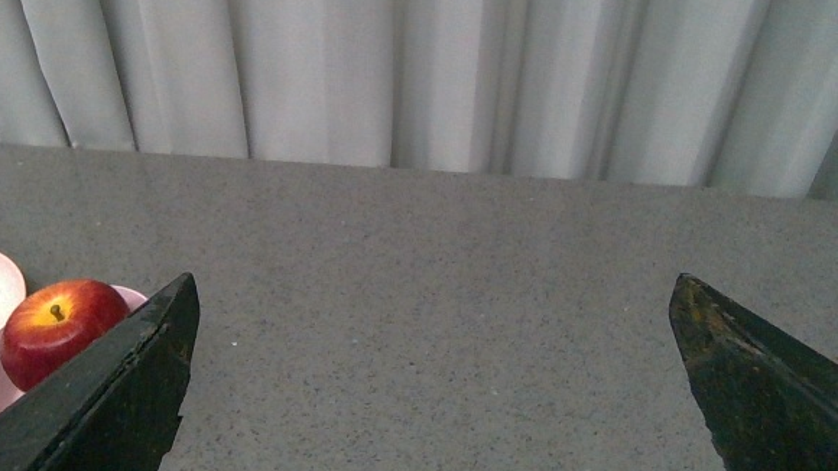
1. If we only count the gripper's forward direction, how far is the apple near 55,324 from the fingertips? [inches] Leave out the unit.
7.0
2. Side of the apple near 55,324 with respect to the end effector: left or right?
left
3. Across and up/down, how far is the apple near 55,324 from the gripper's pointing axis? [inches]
left by 8.1; down by 7.7
